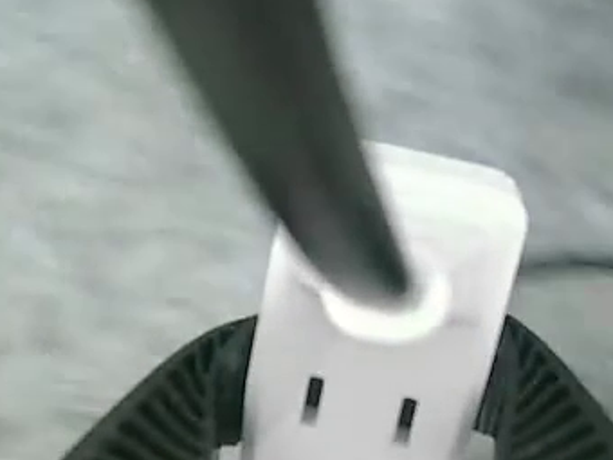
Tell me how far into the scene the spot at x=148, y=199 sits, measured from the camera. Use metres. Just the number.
0.224

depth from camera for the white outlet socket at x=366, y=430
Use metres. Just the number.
0.116

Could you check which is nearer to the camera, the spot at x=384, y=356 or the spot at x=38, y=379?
spot at x=384, y=356

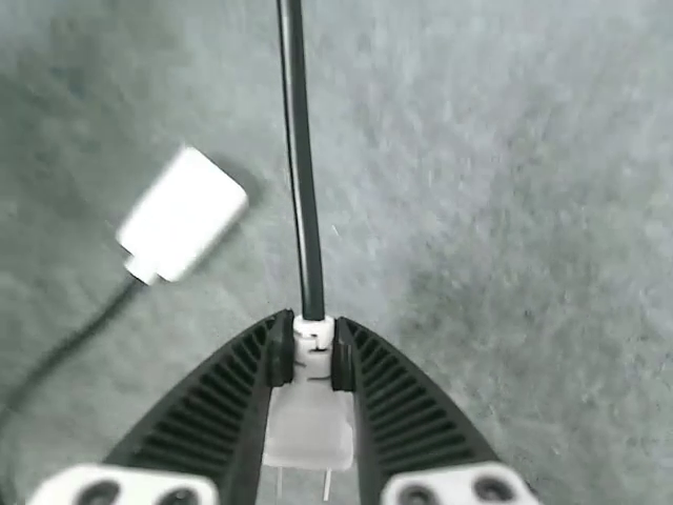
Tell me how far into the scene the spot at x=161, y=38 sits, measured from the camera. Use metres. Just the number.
0.211

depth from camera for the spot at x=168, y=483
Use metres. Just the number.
0.072

